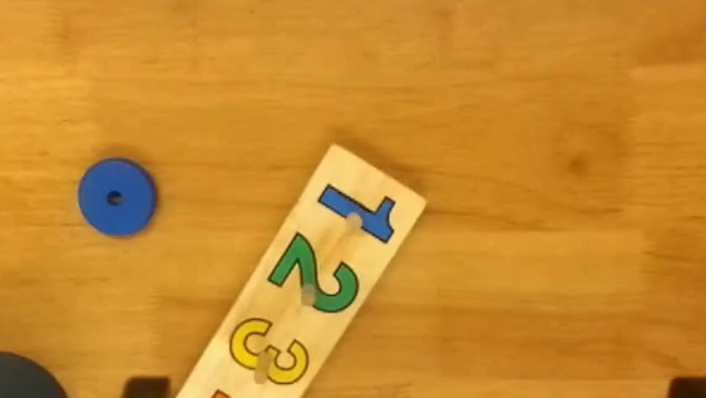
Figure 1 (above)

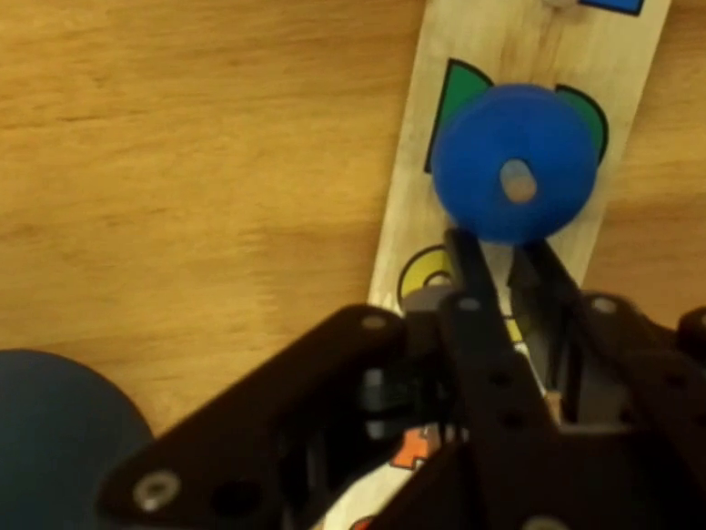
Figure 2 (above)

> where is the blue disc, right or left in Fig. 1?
Left
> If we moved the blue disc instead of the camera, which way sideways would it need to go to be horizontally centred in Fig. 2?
Left
